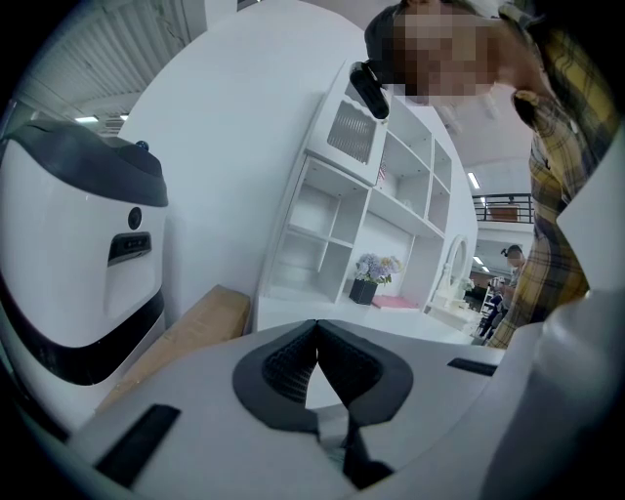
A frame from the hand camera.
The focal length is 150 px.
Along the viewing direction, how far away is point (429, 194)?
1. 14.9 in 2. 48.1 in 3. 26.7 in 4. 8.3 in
3
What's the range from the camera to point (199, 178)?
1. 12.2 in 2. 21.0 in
2
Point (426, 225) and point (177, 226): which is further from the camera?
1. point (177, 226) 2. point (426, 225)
2
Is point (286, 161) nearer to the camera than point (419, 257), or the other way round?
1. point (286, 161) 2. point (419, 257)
1
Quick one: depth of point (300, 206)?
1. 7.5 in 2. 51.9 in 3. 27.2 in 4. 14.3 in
3
